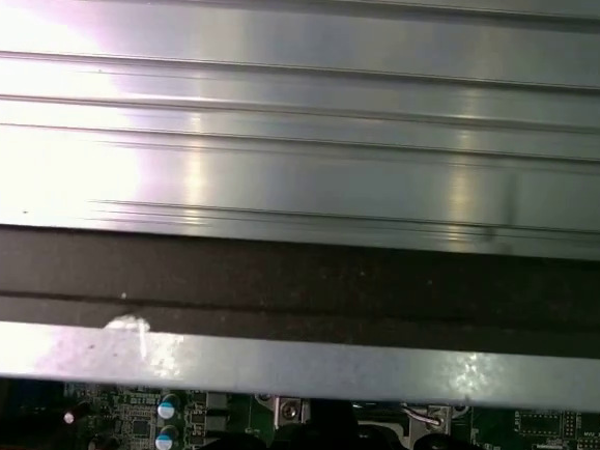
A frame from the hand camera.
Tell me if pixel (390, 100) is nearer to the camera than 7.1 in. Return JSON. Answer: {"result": false}
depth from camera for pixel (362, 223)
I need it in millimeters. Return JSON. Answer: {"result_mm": 231}
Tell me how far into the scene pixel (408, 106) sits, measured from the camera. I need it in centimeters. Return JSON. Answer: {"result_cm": 22.9}
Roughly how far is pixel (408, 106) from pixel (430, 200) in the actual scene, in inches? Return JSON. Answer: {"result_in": 2.1}
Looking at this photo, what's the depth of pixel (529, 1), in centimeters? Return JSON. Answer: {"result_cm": 22.7}
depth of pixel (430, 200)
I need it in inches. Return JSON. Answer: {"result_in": 9.1}
